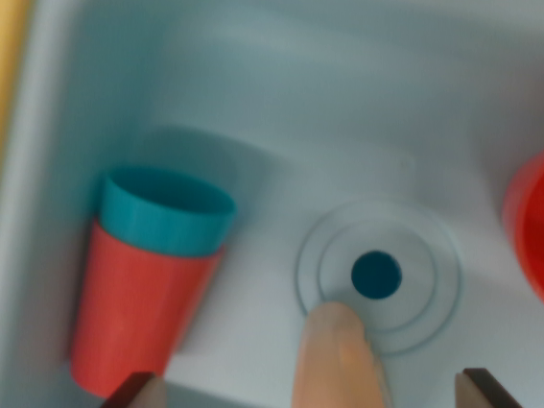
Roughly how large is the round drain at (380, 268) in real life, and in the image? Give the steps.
True span ≈ 5.8 cm
Edge pixels: (311, 231), (452, 308)
Apparent span = sqrt((452 - 311)^2 + (308 - 231)^2) = 161 px
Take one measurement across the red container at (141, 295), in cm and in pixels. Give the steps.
True span ≈ 3.3 cm
Edge pixels: (80, 305), (185, 328)
Apparent span = sqrt((185 - 80)^2 + (328 - 305)^2) = 107 px
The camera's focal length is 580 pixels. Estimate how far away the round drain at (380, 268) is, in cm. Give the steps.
Depth = focal length * true span / apparent span = 580 * 5.8 / 161 = 20.9 cm
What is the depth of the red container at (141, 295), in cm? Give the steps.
Depth = focal length * true span / apparent span = 580 * 3.3 / 107 = 17.9 cm
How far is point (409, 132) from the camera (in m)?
0.20
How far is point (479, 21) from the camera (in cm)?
14.6
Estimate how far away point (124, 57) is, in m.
0.18
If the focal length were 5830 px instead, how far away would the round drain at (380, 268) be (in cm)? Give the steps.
Depth = focal length * true span / apparent span = 5830 * 5.8 / 161 = 210.0 cm
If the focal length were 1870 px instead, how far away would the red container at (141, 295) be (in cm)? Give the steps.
Depth = focal length * true span / apparent span = 1870 * 3.3 / 107 = 57.7 cm
